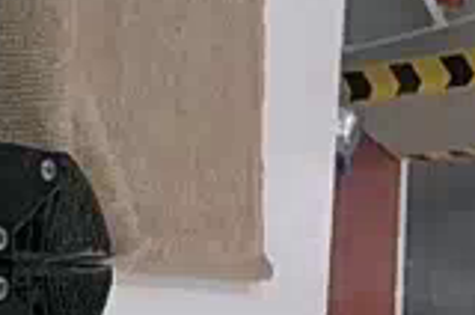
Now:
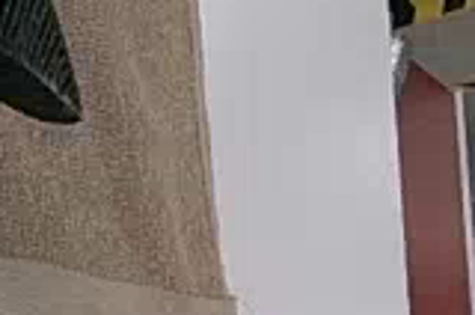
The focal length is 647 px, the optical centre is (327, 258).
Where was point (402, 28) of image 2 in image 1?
[357, 102]
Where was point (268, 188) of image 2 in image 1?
out of view
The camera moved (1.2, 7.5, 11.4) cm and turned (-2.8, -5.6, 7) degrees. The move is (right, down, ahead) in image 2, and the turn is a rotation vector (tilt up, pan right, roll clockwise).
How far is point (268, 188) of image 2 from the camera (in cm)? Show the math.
Match in image 1: out of view, so can't triangulate
Estimated depth ≈ 33.1 cm
